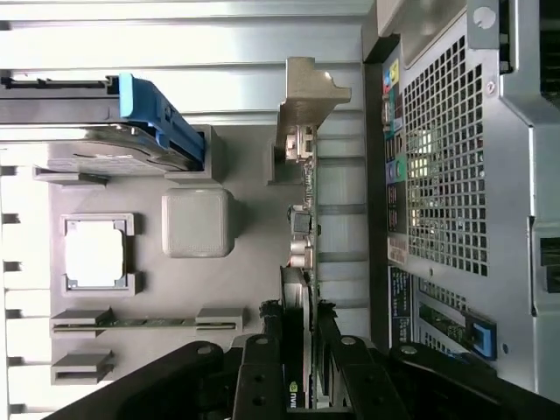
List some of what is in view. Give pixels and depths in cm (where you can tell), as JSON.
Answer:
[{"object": "gpu", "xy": [301, 219], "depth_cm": 15.2}, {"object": "processor", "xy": [94, 255], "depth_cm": 26.5}, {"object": "computer case", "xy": [447, 175], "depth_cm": 18.1}, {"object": "hard drive", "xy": [96, 154], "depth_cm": 17.0}, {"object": "tray", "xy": [245, 280], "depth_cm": 28.3}, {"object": "silvery bracket", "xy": [308, 101]}]

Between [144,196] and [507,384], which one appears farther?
[144,196]

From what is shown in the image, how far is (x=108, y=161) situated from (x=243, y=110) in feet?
0.432

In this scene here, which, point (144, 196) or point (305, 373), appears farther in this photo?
point (144, 196)

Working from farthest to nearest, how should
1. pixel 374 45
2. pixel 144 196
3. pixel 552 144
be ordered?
pixel 144 196 → pixel 374 45 → pixel 552 144

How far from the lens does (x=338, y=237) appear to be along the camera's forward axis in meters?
0.290

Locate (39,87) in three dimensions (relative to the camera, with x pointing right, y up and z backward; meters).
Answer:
(-0.092, 0.049, -0.131)

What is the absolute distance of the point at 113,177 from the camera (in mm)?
279

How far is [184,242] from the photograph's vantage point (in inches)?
5.58

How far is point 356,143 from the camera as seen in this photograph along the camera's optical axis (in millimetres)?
289

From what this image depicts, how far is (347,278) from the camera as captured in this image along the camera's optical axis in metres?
0.290

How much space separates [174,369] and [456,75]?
179 mm

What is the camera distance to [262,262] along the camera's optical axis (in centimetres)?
28.4

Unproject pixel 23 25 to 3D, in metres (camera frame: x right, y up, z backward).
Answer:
(-0.216, 0.159, -0.288)

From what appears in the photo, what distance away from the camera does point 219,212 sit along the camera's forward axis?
0.142m

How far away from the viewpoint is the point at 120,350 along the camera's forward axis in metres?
0.281

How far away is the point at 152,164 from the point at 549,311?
20.1 centimetres

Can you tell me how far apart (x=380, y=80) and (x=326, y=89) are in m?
0.185
